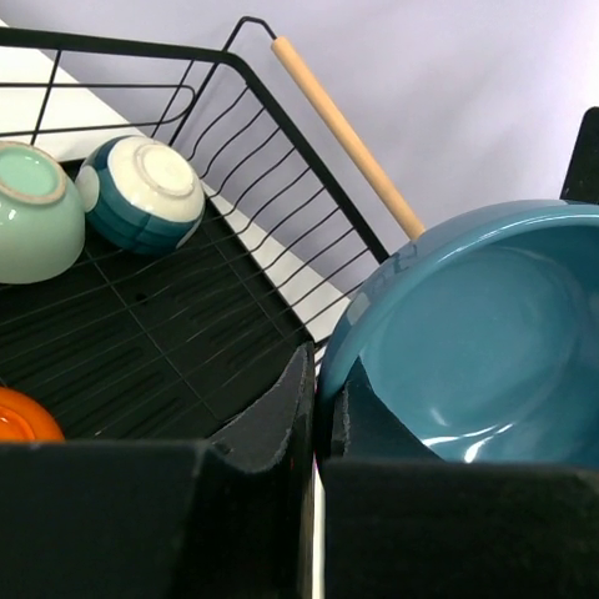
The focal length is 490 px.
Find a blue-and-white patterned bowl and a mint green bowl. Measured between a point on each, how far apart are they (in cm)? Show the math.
Blue-and-white patterned bowl: at (139, 187), depth ≈ 41.9 cm
Mint green bowl: at (20, 212), depth ≈ 34.4 cm
Gap across the image ≈ 6.3 cm
Depth gap = 41.9 - 34.4 = 7.5 cm
Total distance = sqrt(gap across the image^2 + depth gap^2) = sqrt(6.3^2 + 7.5^2) = 9.8 cm
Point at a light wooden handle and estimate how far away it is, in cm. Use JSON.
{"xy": [288, 56], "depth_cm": 48.1}
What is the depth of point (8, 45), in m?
0.31
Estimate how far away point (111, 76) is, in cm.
58.0
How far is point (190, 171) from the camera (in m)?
0.46
